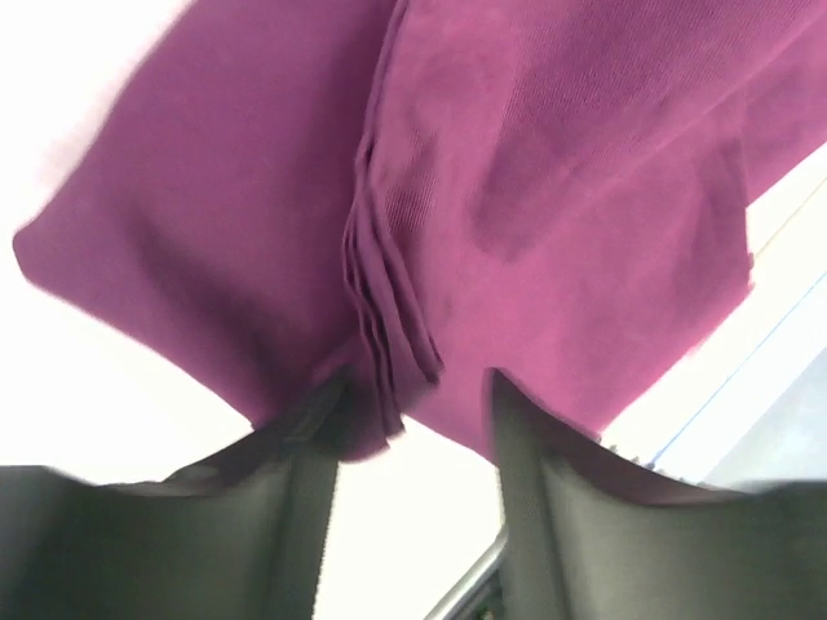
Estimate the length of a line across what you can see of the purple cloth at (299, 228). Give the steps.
Actual span: about 23.0 cm
Edges: (26, 228), (744, 228)
Apparent span = 744 - 26 = 718 px
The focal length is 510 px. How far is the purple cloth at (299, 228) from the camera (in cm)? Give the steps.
Distance = focal length * actual span / apparent span = 510 * 23.0 / 718 = 16.3 cm
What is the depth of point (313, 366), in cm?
16.5
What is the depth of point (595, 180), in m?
0.162
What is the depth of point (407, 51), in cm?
13.2
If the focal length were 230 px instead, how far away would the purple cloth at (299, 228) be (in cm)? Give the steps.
Distance = focal length * actual span / apparent span = 230 * 23.0 / 718 = 7.4 cm
